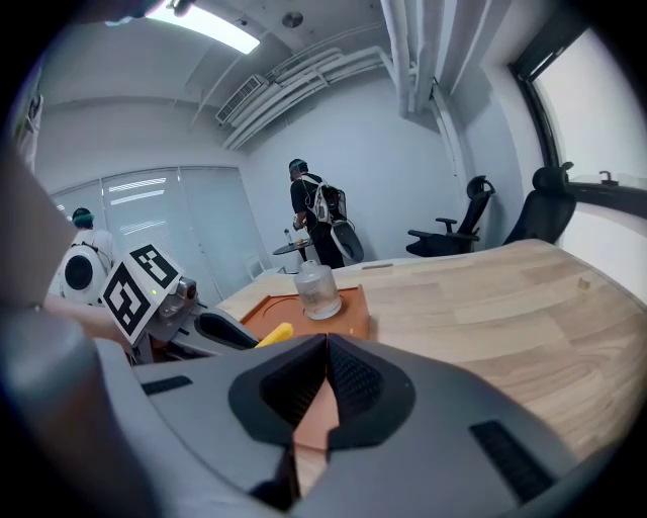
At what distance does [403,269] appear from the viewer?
47.3 centimetres

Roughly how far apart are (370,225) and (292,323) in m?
1.926

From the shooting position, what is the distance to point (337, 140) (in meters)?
1.738

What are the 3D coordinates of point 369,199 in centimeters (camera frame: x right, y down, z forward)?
(55.6, -75.7, 186.9)

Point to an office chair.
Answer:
[473, 214]

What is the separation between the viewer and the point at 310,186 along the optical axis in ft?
4.535

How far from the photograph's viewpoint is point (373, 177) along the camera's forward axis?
1748 millimetres

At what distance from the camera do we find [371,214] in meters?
1.926

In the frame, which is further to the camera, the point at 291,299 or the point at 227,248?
the point at 227,248

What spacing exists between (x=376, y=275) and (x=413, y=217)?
5.350 feet

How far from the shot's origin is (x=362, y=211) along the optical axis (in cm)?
195.8

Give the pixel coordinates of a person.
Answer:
[312,216]

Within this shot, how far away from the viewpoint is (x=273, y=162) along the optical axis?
2174 millimetres

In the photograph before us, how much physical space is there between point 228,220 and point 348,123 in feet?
7.213

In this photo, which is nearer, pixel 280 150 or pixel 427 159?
pixel 427 159

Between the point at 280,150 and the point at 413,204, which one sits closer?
the point at 413,204

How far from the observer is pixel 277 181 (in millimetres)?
2250

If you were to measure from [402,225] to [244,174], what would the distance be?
106.58 inches

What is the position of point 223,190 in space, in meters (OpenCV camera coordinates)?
(-1.620, -1.070, 2.039)
